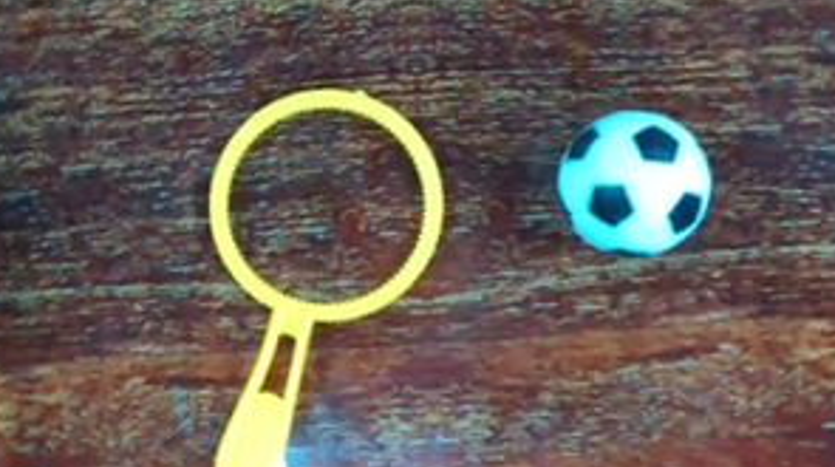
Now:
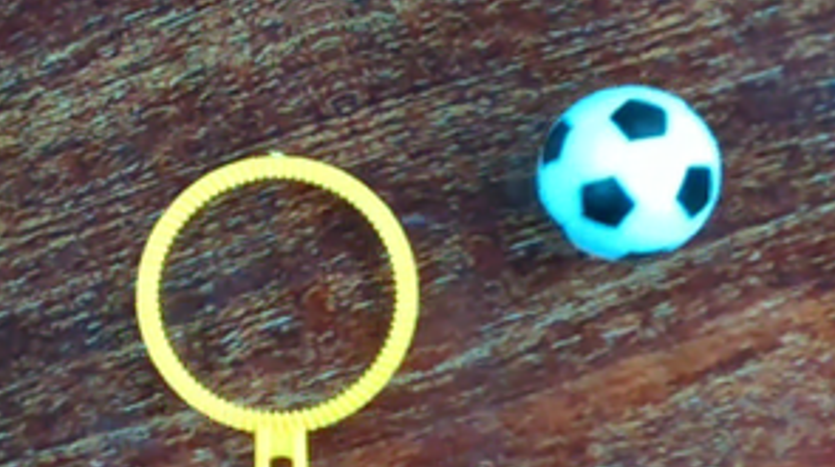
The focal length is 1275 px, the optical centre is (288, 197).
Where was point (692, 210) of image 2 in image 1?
[677, 227]
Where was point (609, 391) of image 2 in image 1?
[569, 353]
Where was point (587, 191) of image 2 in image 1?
[598, 190]
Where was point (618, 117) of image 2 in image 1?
[639, 138]
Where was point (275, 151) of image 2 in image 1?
[356, 90]
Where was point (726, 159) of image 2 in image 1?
[715, 190]
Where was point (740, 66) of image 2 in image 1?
[748, 116]
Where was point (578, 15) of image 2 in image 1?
[628, 40]
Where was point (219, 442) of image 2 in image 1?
[243, 316]
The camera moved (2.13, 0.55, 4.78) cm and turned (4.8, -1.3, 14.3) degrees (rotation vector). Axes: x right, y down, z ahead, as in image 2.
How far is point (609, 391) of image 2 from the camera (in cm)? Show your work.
Match in image 1: (569, 353)
Lens distortion: small
Without the rotation = (569, 353) rotated by (-4.8, 1.3, -14.3) degrees = (646, 383)
Parallax in x = 646 - 609 = 37 px
Pixels from centre = 646 - 288 = 358 px
Depth = (focal length * move right - pixels from centre * move ahead) / parallax = (1275 * 2.13 - 358 * 4.78) / 37 = (2715.75 - 1711.24) / 37 = 1004.51 / 37 = 27.1 cm
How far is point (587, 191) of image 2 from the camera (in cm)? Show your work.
Match in image 1: (598, 190)
Lens distortion: small
Without the rotation = (598, 190) rotated by (-4.8, 1.3, -14.3) degrees = (631, 216)
Parallax in x = 631 - 587 = 44 px
Pixels from centre = 631 - 288 = 343 px
Depth = (focal length * move right - pixels from centre * move ahead) / parallax = (1275 * 2.13 - 343 * 4.78) / 44 = (2715.75 - 1639.54) / 44 = 1076.21 / 44 = 24.5 cm
